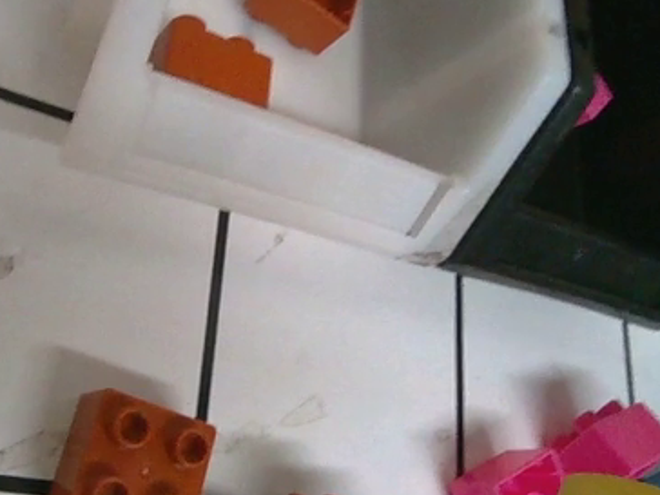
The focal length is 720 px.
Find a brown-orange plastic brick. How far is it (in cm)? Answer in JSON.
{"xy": [131, 474], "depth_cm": 16.7}
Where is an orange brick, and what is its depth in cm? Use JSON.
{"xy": [227, 66], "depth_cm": 19.5}
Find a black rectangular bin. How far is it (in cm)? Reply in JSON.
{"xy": [622, 214], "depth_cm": 29.1}
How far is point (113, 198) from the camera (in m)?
0.205
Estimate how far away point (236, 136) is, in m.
0.182
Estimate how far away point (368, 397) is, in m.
0.232
